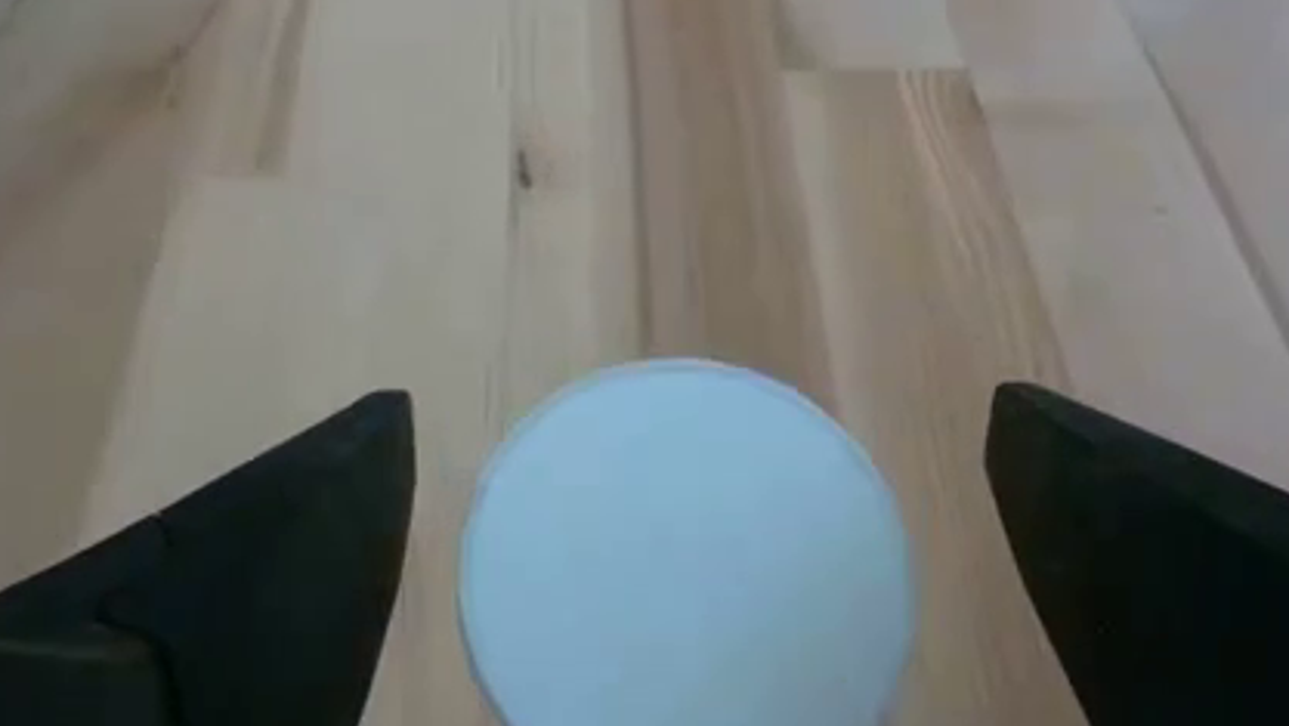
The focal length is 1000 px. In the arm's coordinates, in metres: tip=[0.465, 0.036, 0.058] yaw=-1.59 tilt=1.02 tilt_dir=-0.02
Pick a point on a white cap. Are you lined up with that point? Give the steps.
White cap: at (687, 576)
Spot straight below the gripper: (702, 434)
Gap right in the image ≈ -0.003 m
Gap up in the image ≈ -0.017 m
Image right, in the arm's axes = (cos(yaw), sin(yaw)) = (cos(-1.59), sin(-1.59)) = (-0.019, -1.000)
Image up, in the arm's axes = (-sin(yaw), cos(yaw)) = (1.000, -0.019)
Move = gap right · image right + gap up · image up = -0.003 · (-0.019, -1.000) + (-0.017) · (1.000, -0.019) = (-0.017, 0.003) m
Goal = tip + move = (0.465, 0.036) + (-0.017, 0.003) = (0.448, 0.039) m
Distance to move = √((-0.017)² + 0.003²) = 0.017 m
Lined up (within 0.02 m)? 0.017 < 0.02, so yes
